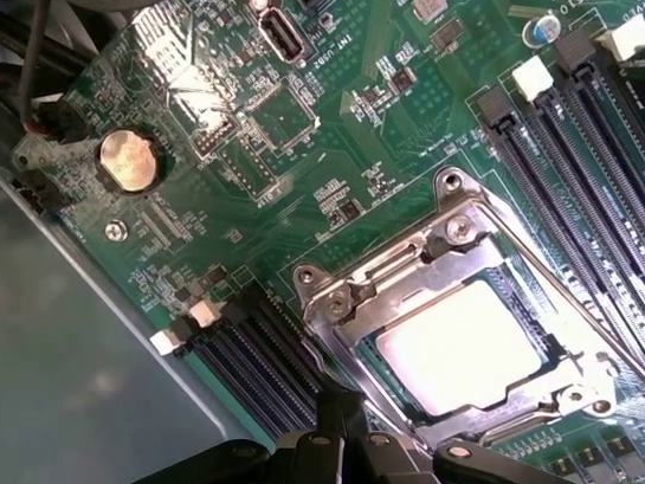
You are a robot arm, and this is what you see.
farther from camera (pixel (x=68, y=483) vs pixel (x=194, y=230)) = pixel (x=68, y=483)
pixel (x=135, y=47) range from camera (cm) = 14
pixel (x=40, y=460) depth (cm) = 20
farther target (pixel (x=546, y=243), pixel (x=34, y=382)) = pixel (x=34, y=382)
